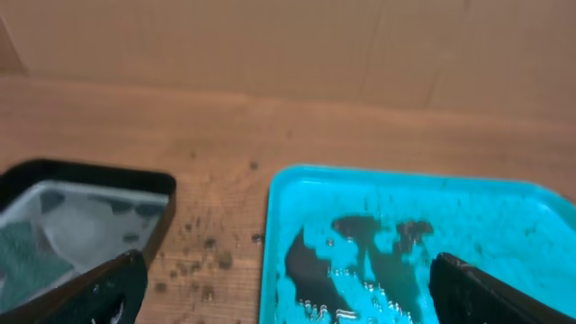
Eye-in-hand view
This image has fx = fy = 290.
How much farther forward along the approach axis is the tray near 361,223 than the fingertips?
Roughly 213 millimetres.

Side of the tray near 361,223 with respect to the end effector: left or right?
Right, that's it.

